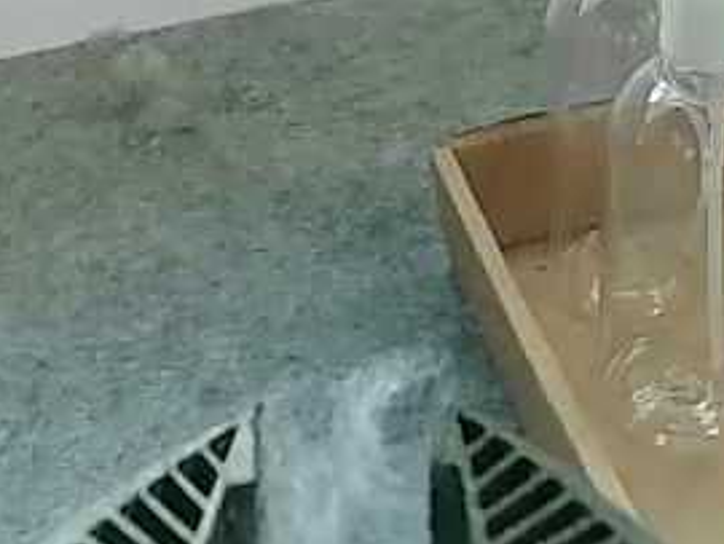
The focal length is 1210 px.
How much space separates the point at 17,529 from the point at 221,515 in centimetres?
19.9

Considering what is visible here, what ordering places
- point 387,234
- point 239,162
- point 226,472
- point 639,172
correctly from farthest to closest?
point 239,162 → point 387,234 → point 639,172 → point 226,472

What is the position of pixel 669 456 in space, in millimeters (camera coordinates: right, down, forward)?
(73, 44, 290)

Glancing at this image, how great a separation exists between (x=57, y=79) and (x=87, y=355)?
0.156 m

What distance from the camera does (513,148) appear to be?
327mm

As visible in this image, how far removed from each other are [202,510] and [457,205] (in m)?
0.199

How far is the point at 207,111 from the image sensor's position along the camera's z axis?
1.401 feet

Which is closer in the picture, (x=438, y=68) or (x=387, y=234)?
(x=387, y=234)

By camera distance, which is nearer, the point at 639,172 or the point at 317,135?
the point at 639,172

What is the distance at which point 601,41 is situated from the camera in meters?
0.270

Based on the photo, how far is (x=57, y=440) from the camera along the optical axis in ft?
1.042

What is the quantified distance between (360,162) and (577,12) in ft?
0.441

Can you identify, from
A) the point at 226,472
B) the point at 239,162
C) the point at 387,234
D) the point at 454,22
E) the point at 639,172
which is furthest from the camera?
the point at 454,22

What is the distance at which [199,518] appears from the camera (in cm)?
11.6

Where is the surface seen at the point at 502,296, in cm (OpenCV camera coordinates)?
(3.2, 0.5, 27.8)

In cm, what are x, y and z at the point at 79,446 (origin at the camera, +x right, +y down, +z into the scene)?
(-7.4, 4.6, 31.6)

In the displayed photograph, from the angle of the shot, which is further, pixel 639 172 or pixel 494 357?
pixel 494 357

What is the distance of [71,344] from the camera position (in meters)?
0.345

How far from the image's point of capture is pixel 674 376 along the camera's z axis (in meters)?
0.308

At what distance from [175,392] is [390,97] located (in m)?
0.146

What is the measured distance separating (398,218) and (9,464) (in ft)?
0.442

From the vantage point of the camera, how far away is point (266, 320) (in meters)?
0.344

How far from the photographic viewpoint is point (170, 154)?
1.346 ft
